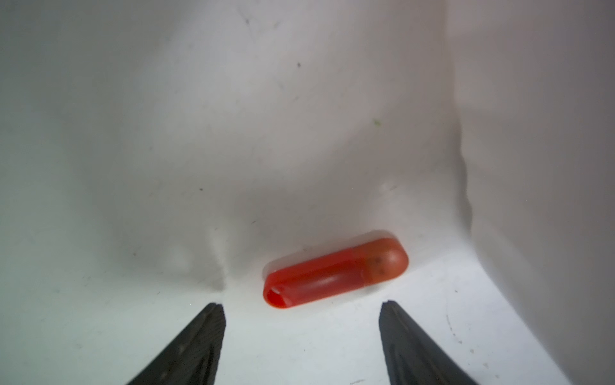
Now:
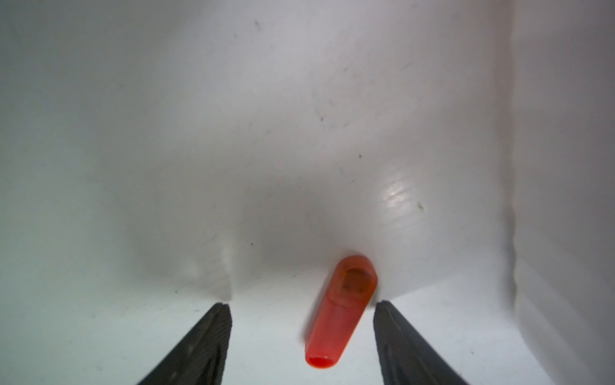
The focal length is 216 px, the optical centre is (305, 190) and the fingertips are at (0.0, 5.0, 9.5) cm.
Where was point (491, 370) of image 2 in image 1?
[478, 309]
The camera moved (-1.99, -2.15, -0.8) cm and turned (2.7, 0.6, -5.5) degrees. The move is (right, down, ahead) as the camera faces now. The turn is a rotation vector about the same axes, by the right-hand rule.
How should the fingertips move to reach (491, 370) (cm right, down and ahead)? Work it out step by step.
Match in image 1: (478, 309)
Lens distortion: small, but non-square pixels can throw off triangulation
Estimated depth ≈ 11.5 cm
Right of the camera ≈ 10.0 cm
Down from the camera ≈ 9.0 cm
From the fingertips = (right, down, depth) - fingertips = (10.0, 9.0, 11.5) - (0.0, 5.0, 9.5) = (10.0, 4.0, 2.0) cm
If I closed now, would that point be between the fingertips? no
